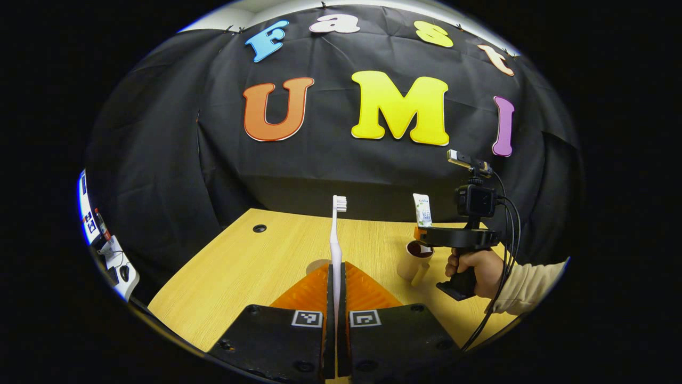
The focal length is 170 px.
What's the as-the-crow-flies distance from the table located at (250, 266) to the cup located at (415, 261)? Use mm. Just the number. 410
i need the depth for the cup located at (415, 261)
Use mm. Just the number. 317
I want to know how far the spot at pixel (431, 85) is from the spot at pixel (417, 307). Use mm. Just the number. 682
